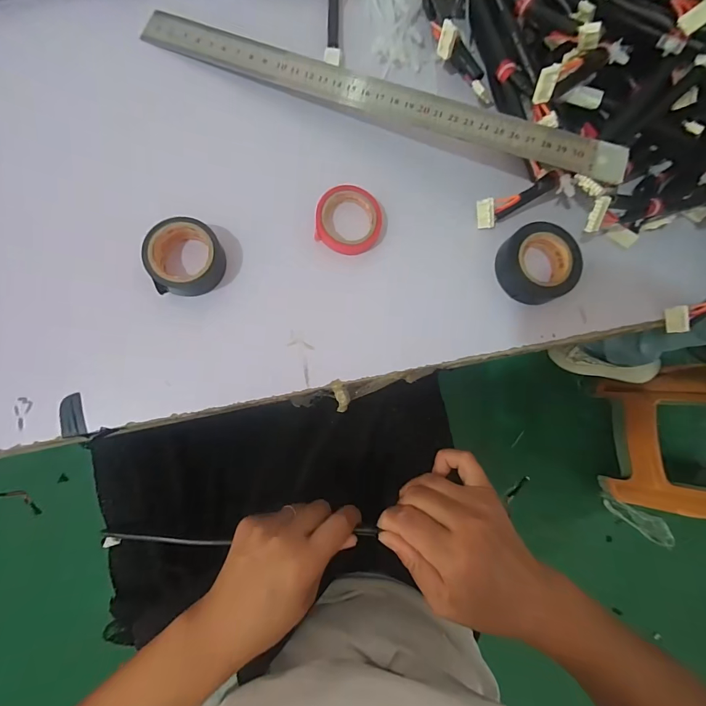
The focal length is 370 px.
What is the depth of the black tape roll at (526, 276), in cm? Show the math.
Endpoints: (494, 263), (583, 263)
Actual span ≈ 6.0 cm
Span in pixels = 583 − 494 = 89 px
Depth = focal length × actual span ÷ span in pixels = 370 × 6.0 ÷ 89 = 24.9 cm
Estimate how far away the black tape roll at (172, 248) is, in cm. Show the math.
Endpoints: (141, 255), (225, 255)
Actual span ≈ 5.2 cm
Span in pixels = 225 − 141 = 84 px
Depth = focal length × actual span ÷ span in pixels = 370 × 5.2 ÷ 84 = 22.9 cm
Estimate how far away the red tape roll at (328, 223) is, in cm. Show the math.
Endpoints: (349, 185), (349, 256)
Actual span ≈ 4.7 cm
Span in pixels = 256 − 185 = 71 px
Depth = focal length × actual span ÷ span in pixels = 370 × 4.7 ÷ 71 = 24.5 cm
